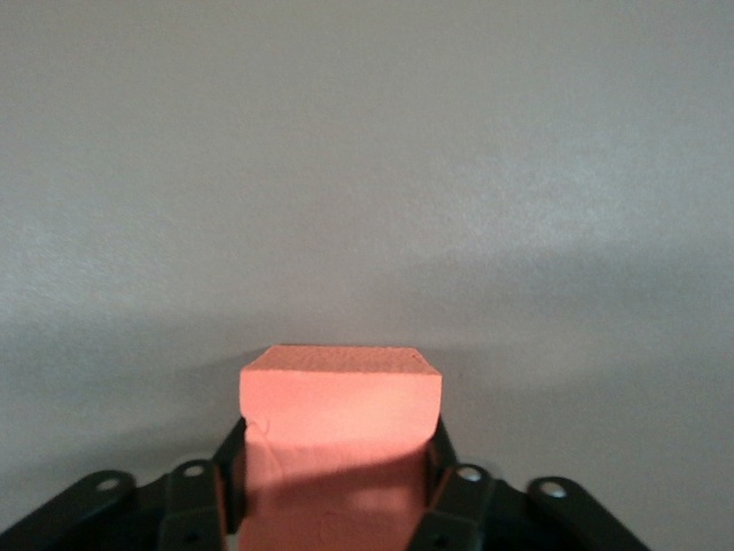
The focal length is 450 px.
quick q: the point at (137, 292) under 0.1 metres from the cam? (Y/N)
N.
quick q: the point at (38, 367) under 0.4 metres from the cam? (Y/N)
Y.
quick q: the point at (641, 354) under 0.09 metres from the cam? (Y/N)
N.
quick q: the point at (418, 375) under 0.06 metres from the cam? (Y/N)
N.
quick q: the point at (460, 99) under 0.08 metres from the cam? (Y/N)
N.
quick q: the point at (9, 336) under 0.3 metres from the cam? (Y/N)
Y.
